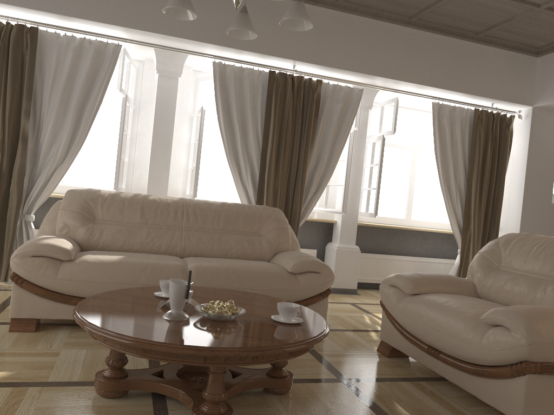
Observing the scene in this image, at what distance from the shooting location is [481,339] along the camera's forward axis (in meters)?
2.30

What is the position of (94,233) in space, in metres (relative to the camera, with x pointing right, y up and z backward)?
(-1.31, -0.19, -3.45)

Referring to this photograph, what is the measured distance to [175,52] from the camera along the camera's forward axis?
15.4ft

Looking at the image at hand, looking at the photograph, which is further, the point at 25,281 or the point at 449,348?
the point at 25,281

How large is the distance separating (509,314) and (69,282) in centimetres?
244

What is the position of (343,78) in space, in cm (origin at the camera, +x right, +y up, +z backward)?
(70, 135, -500)

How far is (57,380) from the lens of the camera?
2247 mm

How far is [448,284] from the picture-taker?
10.1 ft

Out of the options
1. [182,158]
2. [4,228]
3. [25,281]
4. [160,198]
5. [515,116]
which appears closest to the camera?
[25,281]

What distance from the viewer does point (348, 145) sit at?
5155 millimetres

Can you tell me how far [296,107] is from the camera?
4726 millimetres

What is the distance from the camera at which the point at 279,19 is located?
450 centimetres

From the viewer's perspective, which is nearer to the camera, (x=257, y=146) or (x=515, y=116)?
(x=257, y=146)

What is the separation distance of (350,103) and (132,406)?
3750mm

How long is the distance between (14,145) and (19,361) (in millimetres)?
2278

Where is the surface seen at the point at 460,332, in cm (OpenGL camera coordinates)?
(93, -63, -243)

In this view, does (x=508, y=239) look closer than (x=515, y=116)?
Yes

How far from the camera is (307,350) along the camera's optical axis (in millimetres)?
2038

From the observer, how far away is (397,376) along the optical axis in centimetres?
277

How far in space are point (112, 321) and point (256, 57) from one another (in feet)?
10.8

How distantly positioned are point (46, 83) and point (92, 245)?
1.62m

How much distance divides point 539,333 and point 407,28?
3.70m

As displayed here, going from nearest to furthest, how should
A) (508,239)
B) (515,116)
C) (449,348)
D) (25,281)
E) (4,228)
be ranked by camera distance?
1. (449,348)
2. (25,281)
3. (508,239)
4. (4,228)
5. (515,116)
